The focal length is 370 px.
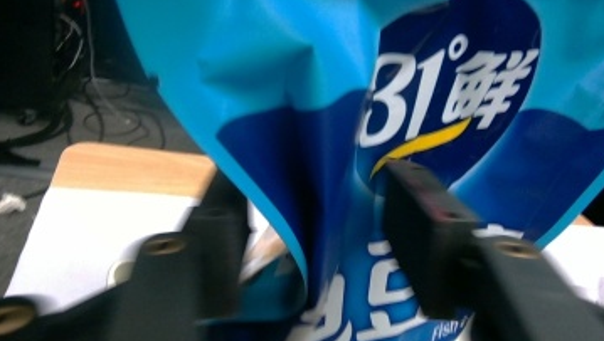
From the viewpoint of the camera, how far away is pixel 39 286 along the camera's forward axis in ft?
0.71

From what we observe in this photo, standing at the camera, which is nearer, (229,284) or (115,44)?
(229,284)

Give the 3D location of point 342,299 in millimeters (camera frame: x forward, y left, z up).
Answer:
(113, -12, -40)

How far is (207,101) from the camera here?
0.06m

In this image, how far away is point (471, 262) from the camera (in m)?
0.07

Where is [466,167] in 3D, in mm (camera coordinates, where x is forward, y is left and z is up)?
(117, -52, 1)

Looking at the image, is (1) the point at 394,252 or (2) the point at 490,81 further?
(2) the point at 490,81

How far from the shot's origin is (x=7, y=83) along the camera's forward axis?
1.06 m

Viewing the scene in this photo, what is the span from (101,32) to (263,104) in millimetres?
1831

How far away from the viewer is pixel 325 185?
0.245ft

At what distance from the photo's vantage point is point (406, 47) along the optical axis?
9.4cm

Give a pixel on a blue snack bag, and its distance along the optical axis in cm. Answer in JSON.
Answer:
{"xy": [305, 91], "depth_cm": 6.8}

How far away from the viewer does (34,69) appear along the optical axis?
1.11m

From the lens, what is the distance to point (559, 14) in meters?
0.11

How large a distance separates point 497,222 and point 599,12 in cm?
7.0

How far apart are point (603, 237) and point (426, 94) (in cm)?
64.5

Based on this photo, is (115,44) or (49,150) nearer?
(49,150)

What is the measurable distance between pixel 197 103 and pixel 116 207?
0.27m
